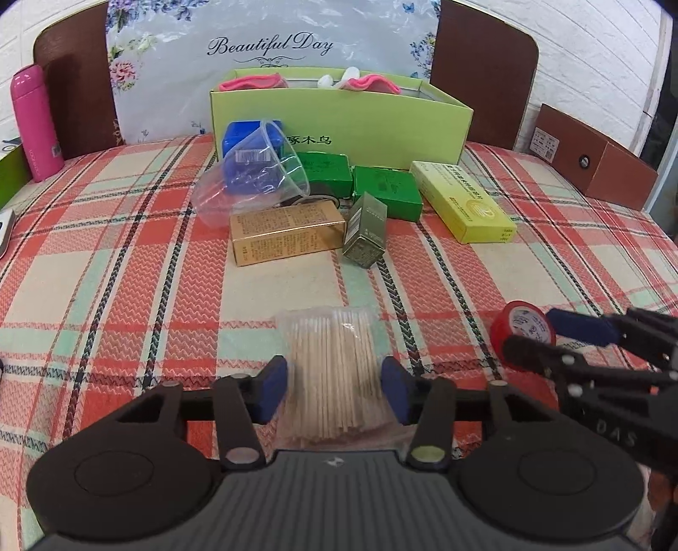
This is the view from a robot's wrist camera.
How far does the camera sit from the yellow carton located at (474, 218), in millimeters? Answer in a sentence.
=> Measured from the camera, the yellow carton located at (474, 218) is 257 mm away.
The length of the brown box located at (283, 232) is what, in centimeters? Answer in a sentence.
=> The longest measurement of the brown box located at (283, 232) is around 8.0 cm.
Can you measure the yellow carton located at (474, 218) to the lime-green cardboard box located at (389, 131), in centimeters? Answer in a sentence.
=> The straight-line distance between the yellow carton located at (474, 218) and the lime-green cardboard box located at (389, 131) is 13.2 cm.
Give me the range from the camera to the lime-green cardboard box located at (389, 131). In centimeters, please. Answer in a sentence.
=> Relative to the camera, the lime-green cardboard box located at (389, 131) sits at a depth of 30.2 cm.
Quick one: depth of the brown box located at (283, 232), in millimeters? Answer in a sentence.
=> From the lens, the brown box located at (283, 232) is about 212 mm away.
